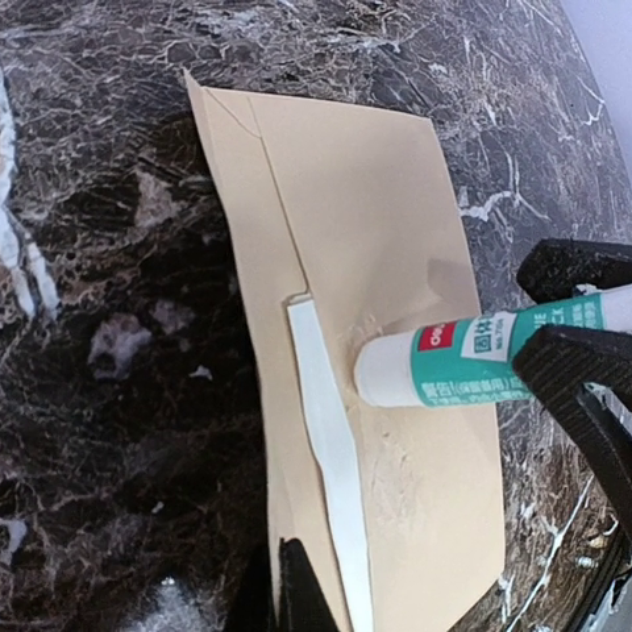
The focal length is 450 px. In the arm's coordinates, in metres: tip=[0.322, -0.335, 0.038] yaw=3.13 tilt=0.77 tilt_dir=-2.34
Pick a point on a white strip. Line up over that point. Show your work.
White strip: pixel (328, 428)
Where the gripper would land: (231, 529)
Error right in the image ≈ 0.030 m
Error up in the image ≈ 0.025 m
Image right, in the arm's axes = (cos(yaw), sin(yaw)) = (cos(3.13), sin(3.13)) = (-1.000, 0.012)
Image up, in the arm's axes = (-sin(yaw), cos(yaw)) = (-0.012, -1.000)
Move = error right × image right + error up × image up = 0.030 × (-1.000, 0.012) + 0.025 × (-0.012, -1.000) = (-0.030, -0.025) m
New position = tip + move = (0.322, -0.335) + (-0.030, -0.025) = (0.292, -0.360) m
Distance to move = √((-0.030)² + (-0.025)²) = 0.039 m
Lined up to begin with (within 0.02 m)? 0.039 ≥ 0.02, so no
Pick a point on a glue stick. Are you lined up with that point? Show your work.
Glue stick: pixel (454, 362)
Where the gripper would land: (231, 529)
Error right in the image ≈ 0.042 m
Error up in the image ≈ 0.042 m
Image right, in the arm's axes = (cos(yaw), sin(yaw)) = (cos(3.13), sin(3.13)) = (-1.000, 0.012)
Image up, in the arm's axes = (-sin(yaw), cos(yaw)) = (-0.012, -1.000)
Move = error right × image right + error up × image up = 0.042 × (-1.000, 0.012) + 0.042 × (-0.012, -1.000) = (-0.043, -0.041) m
New position = tip + move = (0.322, -0.335) + (-0.043, -0.041) = (0.279, -0.376) m
Distance to move = √((-0.043)² + (-0.041)²) = 0.059 m
Lined up (within 0.02 m)? 0.059 ≥ 0.02, so no
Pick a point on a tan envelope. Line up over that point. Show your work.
Tan envelope: pixel (335, 190)
Where the gripper would land: (231, 529)
Error right in the image ≈ 0.035 m
Error up in the image ≈ 0.098 m
Image right, in the arm's axes = (cos(yaw), sin(yaw)) = (cos(3.13), sin(3.13)) = (-1.000, 0.012)
Image up, in the arm's axes = (-sin(yaw), cos(yaw)) = (-0.012, -1.000)
Move = error right × image right + error up × image up = 0.035 × (-1.000, 0.012) + 0.098 × (-0.012, -1.000) = (-0.036, -0.098) m
New position = tip + move = (0.322, -0.335) + (-0.036, -0.098) = (0.286, -0.433) m
Distance to move = √((-0.036)² + (-0.098)²) = 0.104 m
Lined up to begin with (within 0.02 m)? 0.104 ≥ 0.02, so no
